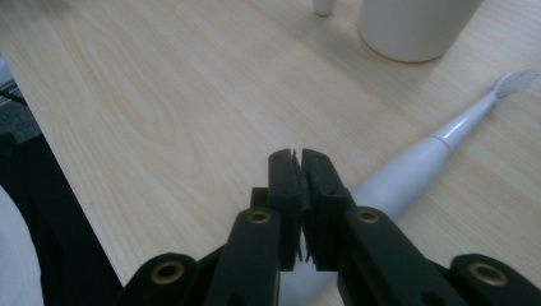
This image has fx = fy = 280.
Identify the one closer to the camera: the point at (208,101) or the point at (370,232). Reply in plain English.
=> The point at (370,232) is the nearer one.
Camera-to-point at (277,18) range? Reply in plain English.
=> The depth is 229 mm.
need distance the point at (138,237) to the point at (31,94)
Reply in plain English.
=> Somewhere around 149 mm.
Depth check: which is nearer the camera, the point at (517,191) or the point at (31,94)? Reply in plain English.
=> The point at (517,191).
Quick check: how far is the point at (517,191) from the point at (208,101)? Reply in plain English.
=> My estimate is 193 mm.
